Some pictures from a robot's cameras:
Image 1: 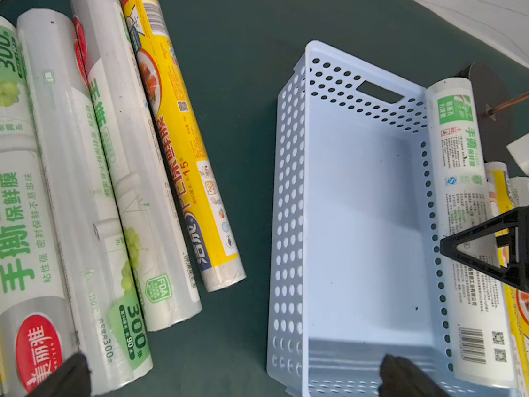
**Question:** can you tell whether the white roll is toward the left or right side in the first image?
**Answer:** left

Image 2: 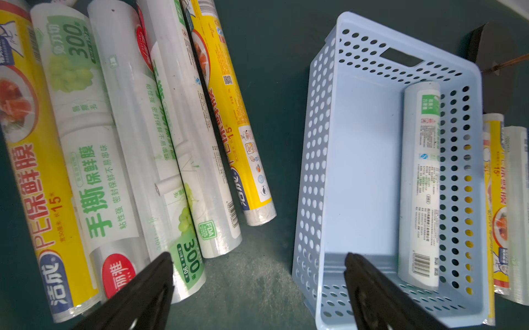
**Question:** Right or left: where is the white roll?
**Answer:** right

